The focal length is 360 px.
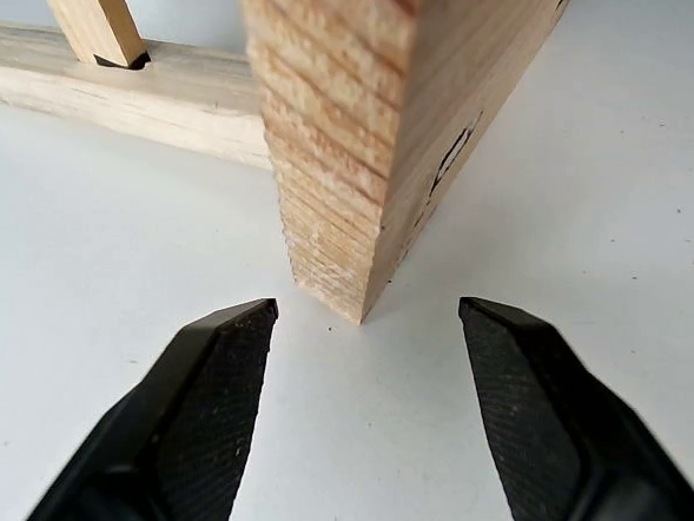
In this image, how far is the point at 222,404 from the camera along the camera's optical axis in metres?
0.069

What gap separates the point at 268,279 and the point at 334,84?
0.087 metres

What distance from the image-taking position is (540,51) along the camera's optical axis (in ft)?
0.679

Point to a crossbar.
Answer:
(99, 18)

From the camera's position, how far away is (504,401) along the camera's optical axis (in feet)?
0.237

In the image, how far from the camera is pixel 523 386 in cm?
6.4

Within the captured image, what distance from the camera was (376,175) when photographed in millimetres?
69

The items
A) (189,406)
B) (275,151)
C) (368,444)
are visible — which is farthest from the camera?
(368,444)

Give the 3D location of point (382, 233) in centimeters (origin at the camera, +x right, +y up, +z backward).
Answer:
(0.8, 0.6, -8.3)

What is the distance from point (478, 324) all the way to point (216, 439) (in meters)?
0.062

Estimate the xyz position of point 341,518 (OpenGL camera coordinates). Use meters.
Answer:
(-0.002, -0.073, -0.097)

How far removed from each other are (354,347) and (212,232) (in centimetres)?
7.8

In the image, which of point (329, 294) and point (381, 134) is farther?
point (329, 294)

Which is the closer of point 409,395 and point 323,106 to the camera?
point 323,106

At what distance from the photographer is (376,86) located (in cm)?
6.2

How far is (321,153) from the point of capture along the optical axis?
7.2 cm

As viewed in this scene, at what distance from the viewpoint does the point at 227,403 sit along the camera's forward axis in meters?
0.071

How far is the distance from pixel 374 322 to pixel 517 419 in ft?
0.211
